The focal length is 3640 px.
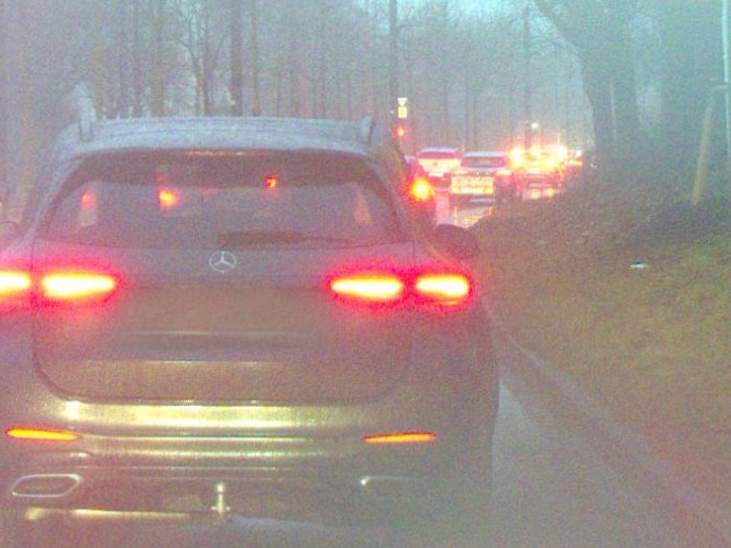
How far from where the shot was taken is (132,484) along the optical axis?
11.5 m

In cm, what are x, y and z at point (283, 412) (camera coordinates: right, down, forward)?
(-26, 43, 1151)

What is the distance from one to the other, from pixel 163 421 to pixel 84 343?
0.35 metres

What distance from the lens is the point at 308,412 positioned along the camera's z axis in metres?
11.5

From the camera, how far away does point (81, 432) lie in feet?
37.6

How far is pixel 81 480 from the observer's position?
11.5 meters

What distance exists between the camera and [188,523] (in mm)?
11453

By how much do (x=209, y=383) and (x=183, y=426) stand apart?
0.17 m

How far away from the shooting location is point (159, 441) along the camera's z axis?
11450 millimetres

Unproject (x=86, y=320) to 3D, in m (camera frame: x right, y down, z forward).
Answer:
(-0.88, 0.14, 11.46)

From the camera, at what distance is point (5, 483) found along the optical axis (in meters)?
11.5

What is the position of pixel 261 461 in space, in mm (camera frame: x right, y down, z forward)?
(-327, 586, 11500)

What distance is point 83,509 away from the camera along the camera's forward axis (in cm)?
1138

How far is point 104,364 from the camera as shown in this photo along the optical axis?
1148 cm
